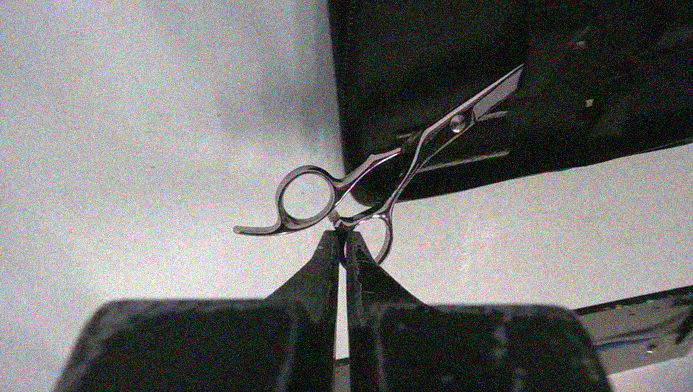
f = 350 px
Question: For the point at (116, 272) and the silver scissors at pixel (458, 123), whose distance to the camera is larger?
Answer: The point at (116, 272).

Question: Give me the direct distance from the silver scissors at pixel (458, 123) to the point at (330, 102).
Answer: 2.1 inches.

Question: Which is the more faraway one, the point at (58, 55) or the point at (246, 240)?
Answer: The point at (246, 240).

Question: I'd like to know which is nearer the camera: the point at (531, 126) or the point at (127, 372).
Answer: The point at (127, 372).

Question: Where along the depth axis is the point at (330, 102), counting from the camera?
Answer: 5.9 inches.

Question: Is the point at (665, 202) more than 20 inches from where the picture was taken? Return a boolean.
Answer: False

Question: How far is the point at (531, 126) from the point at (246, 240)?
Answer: 6.0 inches.

